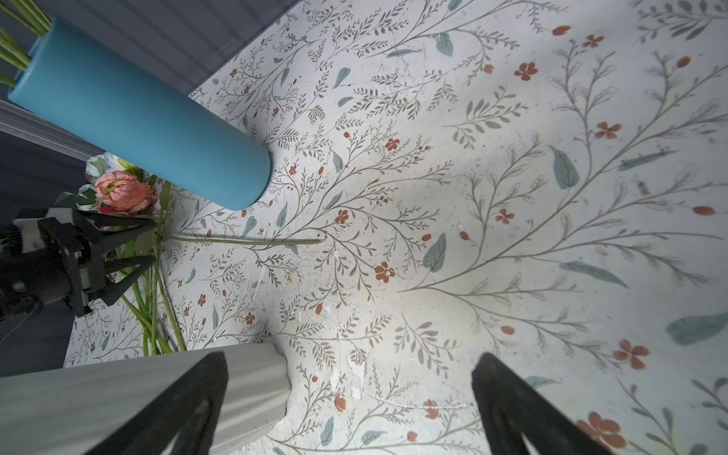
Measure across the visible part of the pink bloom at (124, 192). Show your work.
Real size ~ 11.5 cm
Edge pixels: (96, 191), (153, 193)
Apparent size = sqrt((153 - 96)**2 + (193 - 191)**2) = 57 px
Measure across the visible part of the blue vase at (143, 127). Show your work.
Real size ~ 7.8 cm
Edge pixels: (126, 159), (166, 86)
Apparent size = sqrt((166 - 126)**2 + (159 - 86)**2) = 83 px
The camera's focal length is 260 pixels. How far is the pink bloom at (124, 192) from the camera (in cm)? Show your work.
Distance = focal length * real size / apparent size = 260 * 11.5 / 57 = 52.5 cm
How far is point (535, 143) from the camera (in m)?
0.205
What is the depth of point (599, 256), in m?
0.169
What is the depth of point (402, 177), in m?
0.256
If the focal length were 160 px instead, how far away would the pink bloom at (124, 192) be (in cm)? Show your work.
Distance = focal length * real size / apparent size = 160 * 11.5 / 57 = 32.3 cm
